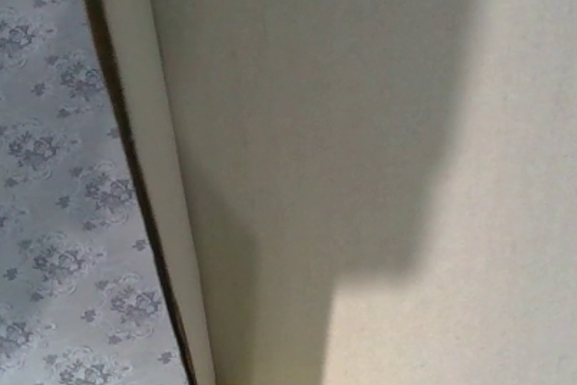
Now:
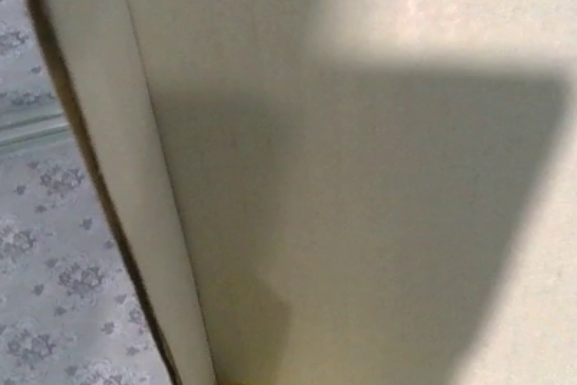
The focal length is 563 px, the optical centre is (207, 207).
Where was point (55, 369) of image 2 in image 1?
[7, 243]
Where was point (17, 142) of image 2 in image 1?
out of view
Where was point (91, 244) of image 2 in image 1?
[43, 112]
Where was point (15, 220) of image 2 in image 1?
out of view
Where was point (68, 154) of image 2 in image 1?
[16, 7]
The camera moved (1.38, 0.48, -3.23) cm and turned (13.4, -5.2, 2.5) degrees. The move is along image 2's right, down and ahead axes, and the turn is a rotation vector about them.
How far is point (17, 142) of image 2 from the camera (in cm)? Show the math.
Match in image 1: out of view, so can't triangulate
Depth by eye: about 63.9 cm
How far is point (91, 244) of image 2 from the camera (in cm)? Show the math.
Match in image 1: (43, 112)
Lens distortion: small
With the camera's turn undone = (43, 112) rotated by (-13.4, 5.2, -2.5) degrees = (98, 251)
Parallax in x = 98 - 91 = 7 px, too small to triangulate
Depth by eye: about 61.4 cm
